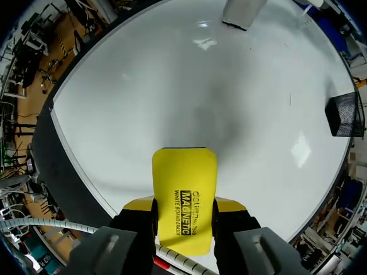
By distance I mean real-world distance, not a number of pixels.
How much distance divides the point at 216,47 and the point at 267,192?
234mm

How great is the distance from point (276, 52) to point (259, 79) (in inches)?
3.38

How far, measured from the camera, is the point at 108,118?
167 mm

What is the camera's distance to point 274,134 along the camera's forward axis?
0.159m

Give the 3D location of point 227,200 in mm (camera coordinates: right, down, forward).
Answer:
(32, 46, 85)

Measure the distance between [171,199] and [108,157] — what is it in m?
0.127

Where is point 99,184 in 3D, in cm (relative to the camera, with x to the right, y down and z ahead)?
(-13.3, 7.2, 16.8)

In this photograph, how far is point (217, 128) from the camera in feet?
0.531

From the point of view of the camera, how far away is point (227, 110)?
16.1cm

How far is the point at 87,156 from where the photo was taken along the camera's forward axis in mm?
168

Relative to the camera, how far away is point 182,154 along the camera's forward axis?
92mm

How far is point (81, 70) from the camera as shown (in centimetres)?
17.0

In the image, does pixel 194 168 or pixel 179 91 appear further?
pixel 179 91

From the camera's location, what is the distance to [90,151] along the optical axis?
0.168 meters

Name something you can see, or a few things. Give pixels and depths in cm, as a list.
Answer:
- eraser [185,197]: 8.8 cm

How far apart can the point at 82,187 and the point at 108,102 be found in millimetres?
156

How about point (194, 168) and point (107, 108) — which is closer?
point (194, 168)
